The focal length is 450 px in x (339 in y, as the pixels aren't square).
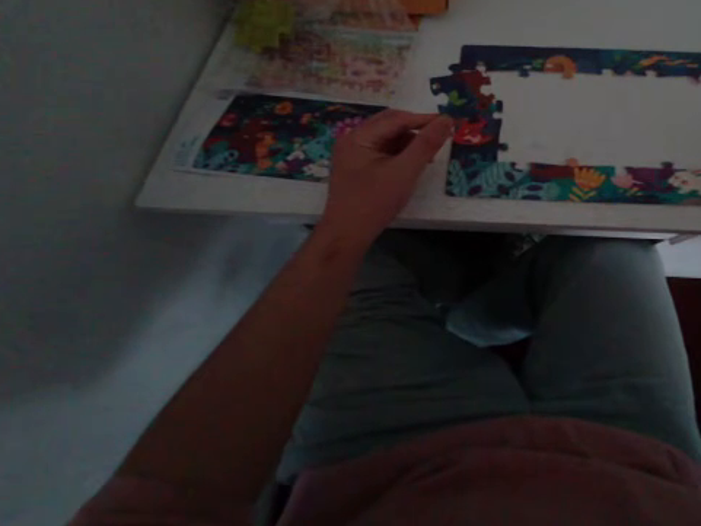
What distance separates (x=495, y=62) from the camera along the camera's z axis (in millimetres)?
395

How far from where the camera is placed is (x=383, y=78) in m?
0.414

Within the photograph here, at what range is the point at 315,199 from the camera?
0.415 metres

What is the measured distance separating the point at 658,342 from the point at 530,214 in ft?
0.836

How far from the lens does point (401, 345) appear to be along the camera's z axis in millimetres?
532

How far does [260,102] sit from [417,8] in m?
0.214

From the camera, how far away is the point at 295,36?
43.9 centimetres

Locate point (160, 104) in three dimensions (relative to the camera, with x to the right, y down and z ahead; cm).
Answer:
(-17.5, -19.2, 43.7)

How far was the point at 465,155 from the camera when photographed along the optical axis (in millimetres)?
382

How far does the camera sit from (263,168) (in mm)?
424

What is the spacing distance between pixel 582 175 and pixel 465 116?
134 mm

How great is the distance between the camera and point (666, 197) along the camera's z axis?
331mm

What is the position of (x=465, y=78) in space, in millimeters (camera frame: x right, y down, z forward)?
(79, -175, 293)

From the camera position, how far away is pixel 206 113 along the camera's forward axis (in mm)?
442

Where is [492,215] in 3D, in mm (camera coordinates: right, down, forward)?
(116, -47, 366)
